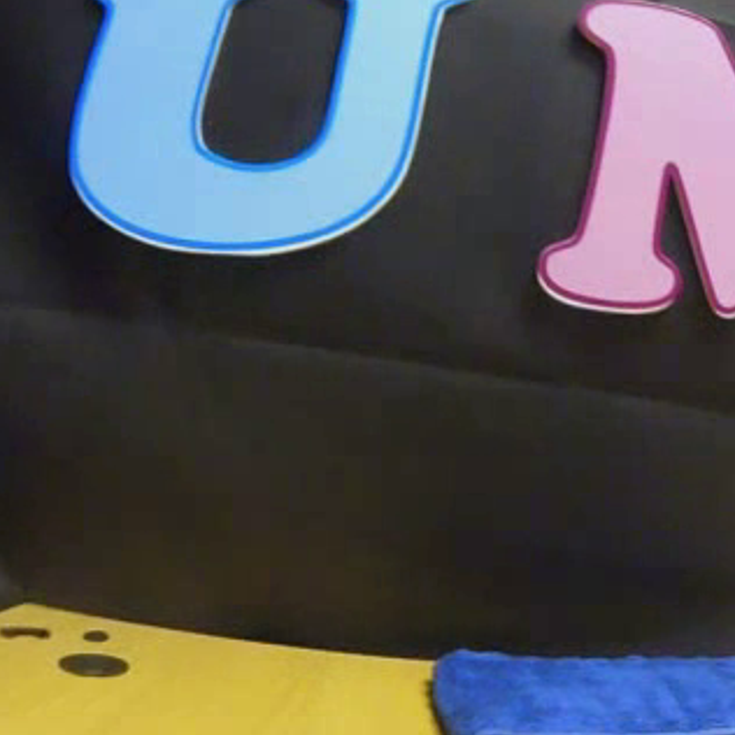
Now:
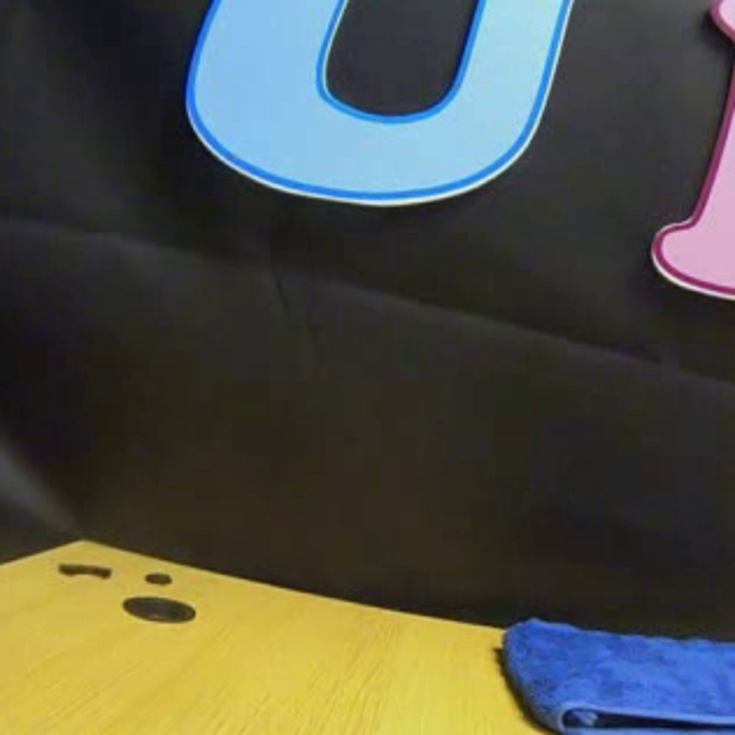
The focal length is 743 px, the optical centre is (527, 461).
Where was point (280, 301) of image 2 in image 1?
[178, 356]
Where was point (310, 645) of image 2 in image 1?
[239, 691]
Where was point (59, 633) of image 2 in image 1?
[3, 689]
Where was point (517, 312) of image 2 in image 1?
[409, 347]
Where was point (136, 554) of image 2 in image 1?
[74, 614]
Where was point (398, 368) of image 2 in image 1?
[299, 412]
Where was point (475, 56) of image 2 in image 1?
[344, 95]
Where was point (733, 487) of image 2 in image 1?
[650, 500]
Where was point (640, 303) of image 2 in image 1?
[533, 326]
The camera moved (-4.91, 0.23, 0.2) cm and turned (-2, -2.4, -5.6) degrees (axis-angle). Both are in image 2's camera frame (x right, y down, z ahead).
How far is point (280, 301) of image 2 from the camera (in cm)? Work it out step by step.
Match in image 1: (178, 356)
Lens distortion: too large to triangulate
Depth ≈ 53.5 cm
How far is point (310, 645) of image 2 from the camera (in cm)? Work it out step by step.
Match in image 1: (239, 691)
Lens distortion: too large to triangulate
Depth ≈ 49.3 cm
